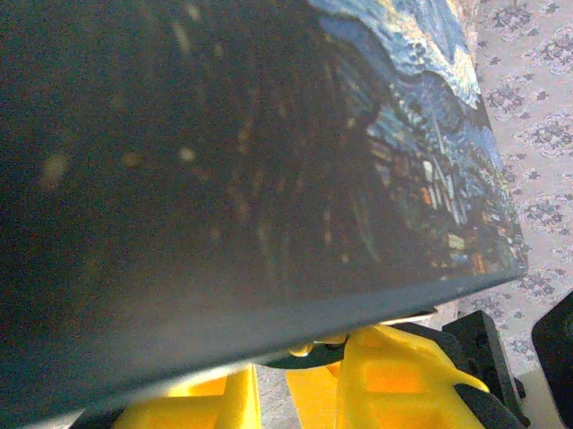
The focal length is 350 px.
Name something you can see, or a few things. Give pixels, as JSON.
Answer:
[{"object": "box", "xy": [224, 161]}]

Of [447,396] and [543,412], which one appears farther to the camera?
[543,412]

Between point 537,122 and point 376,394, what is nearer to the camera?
point 376,394

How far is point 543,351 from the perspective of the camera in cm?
13.3

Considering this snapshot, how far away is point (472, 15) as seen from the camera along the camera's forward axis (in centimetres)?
45.4

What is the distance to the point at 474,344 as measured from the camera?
16.1 centimetres

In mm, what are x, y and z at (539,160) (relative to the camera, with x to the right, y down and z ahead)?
(373, -82, 522)

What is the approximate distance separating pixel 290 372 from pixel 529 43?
595mm

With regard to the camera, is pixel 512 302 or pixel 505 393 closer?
pixel 505 393

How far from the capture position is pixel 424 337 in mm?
145

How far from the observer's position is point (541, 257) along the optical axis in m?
0.54

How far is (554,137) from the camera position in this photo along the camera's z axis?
50.6cm

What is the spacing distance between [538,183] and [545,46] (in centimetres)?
19.5

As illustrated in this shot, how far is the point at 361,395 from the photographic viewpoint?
0.06m

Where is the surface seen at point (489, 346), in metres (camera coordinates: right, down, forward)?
(0.089, 0.059, 0.156)

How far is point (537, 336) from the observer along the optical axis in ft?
0.45

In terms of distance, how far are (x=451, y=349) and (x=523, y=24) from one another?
561 millimetres

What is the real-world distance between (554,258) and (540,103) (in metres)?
0.23
